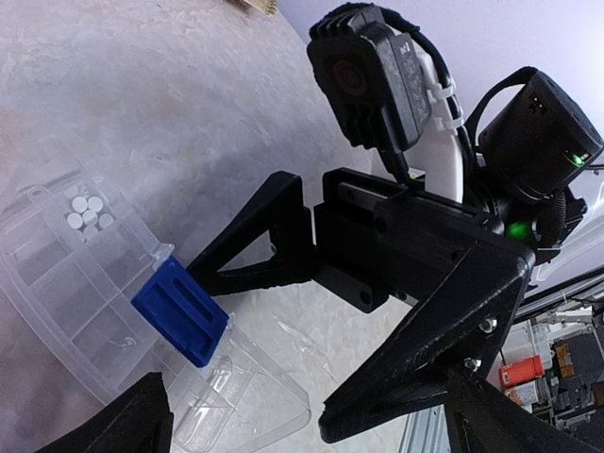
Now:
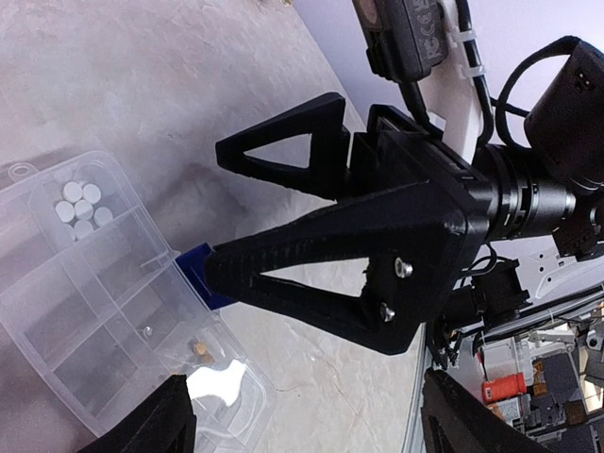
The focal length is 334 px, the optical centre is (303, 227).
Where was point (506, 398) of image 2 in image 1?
[523, 382]
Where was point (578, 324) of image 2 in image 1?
[592, 303]
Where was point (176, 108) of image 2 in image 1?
[164, 132]
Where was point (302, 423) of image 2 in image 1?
[292, 406]
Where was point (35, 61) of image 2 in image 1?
[35, 108]
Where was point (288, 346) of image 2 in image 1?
[276, 337]
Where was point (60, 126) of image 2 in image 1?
[62, 162]
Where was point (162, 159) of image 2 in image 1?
[153, 180]
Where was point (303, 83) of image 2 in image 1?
[292, 89]
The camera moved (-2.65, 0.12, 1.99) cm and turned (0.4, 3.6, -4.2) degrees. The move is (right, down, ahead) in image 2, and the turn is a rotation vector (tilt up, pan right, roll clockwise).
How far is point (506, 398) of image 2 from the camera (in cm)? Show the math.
Match in image 1: (523, 382)
Lens distortion: too large to triangulate
Depth ≈ 60.7 cm
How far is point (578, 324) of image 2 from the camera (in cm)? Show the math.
Match in image 1: (592, 303)
Lens distortion: too large to triangulate
Depth ≈ 57.6 cm
